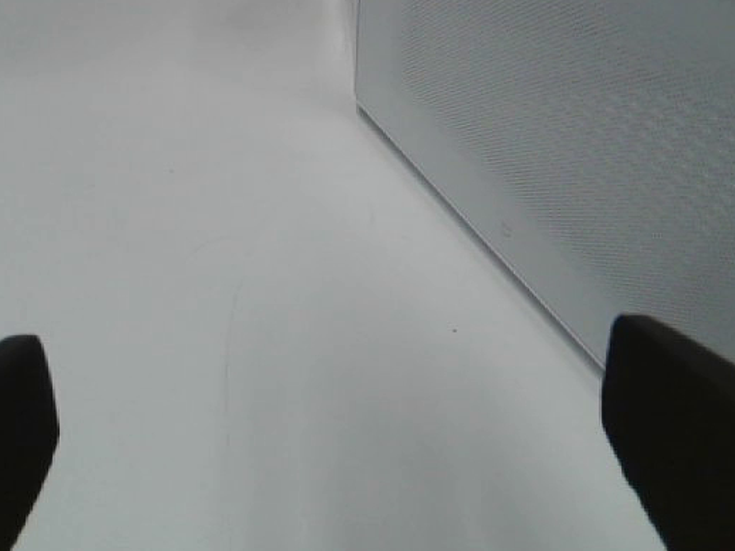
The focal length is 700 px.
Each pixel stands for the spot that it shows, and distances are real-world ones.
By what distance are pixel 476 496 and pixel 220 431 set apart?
0.138 m

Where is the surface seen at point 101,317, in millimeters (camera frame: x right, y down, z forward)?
(-163, 26, 426)

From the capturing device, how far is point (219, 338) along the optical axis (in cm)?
42.1

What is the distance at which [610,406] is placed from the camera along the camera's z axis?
0.411 feet

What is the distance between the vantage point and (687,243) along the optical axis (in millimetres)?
316

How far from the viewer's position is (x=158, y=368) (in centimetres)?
40.7

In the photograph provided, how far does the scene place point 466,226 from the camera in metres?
0.481

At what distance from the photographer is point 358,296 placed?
1.451 ft

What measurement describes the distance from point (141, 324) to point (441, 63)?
0.242 m

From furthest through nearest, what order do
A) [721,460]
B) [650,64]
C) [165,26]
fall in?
[165,26] > [650,64] > [721,460]

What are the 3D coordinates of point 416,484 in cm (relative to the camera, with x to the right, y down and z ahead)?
(2.5, 10.7, 37.4)

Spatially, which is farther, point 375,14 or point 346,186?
point 346,186

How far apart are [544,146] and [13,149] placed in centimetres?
38.5

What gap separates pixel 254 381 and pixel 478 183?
182 millimetres

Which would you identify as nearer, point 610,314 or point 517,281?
point 610,314

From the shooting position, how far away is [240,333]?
16.66 inches

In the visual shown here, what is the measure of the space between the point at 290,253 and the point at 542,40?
208 mm

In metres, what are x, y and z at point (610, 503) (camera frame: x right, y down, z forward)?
(0.122, 0.114, 0.374)

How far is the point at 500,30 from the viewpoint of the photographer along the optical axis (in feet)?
1.183

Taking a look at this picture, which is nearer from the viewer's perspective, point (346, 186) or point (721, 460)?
point (721, 460)

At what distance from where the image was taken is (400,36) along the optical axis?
1.456 feet

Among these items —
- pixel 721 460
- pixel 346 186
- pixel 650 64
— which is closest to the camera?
pixel 721 460

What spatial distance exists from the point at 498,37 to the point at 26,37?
443mm
